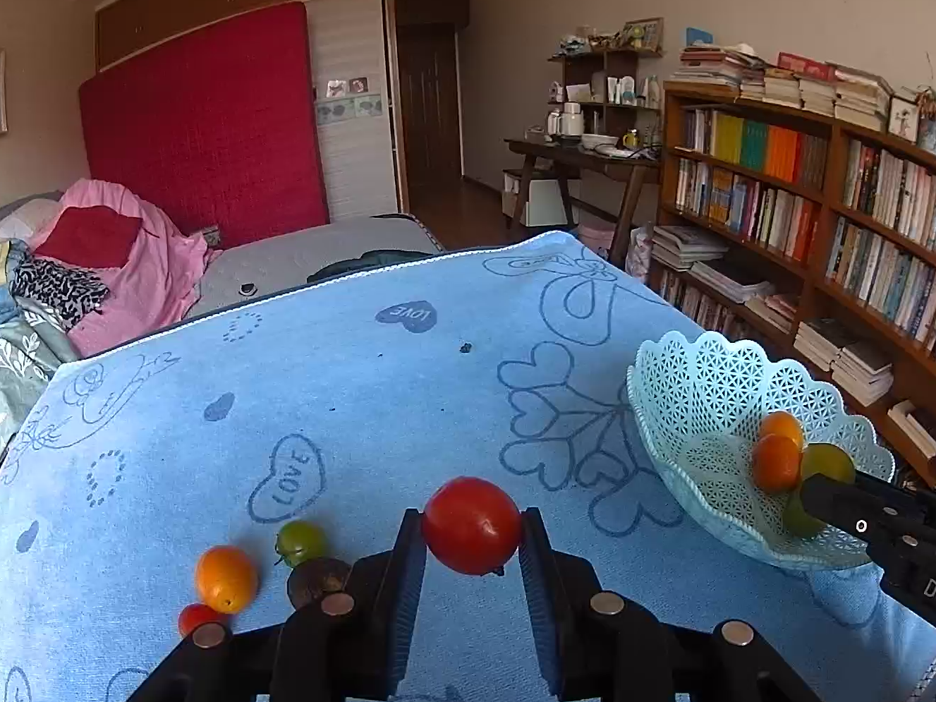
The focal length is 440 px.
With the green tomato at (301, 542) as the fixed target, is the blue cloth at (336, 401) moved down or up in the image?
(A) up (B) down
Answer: B
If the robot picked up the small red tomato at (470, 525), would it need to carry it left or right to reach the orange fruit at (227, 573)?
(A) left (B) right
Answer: A
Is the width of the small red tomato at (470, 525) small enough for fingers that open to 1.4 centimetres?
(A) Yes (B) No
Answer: B
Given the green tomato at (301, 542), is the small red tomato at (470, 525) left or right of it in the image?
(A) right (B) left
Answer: A
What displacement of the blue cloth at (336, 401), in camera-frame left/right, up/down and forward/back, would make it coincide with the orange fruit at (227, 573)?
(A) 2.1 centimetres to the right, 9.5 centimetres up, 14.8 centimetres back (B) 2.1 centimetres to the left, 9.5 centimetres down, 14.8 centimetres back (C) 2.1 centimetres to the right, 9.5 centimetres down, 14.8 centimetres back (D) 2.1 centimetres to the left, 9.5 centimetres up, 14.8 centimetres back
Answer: B
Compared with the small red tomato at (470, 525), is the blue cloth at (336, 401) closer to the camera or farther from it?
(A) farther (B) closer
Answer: A
